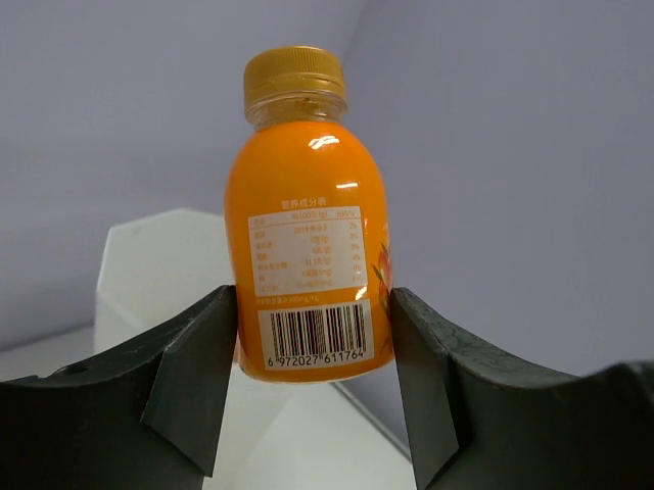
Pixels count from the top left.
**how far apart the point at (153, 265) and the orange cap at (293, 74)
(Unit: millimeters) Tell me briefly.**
Best guess: 324 mm.

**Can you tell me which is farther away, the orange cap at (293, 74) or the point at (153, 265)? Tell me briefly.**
The point at (153, 265), by depth.

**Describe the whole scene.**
Two dark gripper fingers hold up an orange bottle with printed text and a barcode on it. Behind it are a white angular object and a plain grey background.

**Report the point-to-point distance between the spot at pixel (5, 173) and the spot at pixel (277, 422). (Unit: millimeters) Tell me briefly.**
Around 454 mm, point to point.

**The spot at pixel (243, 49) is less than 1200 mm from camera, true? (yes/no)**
yes

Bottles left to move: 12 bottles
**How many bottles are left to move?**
12 bottles

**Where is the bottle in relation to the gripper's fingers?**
The bottle is held between the two dark gripper fingers.

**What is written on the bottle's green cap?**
The cap isn't green; it's yellow-orange, and no writing is visible on it.

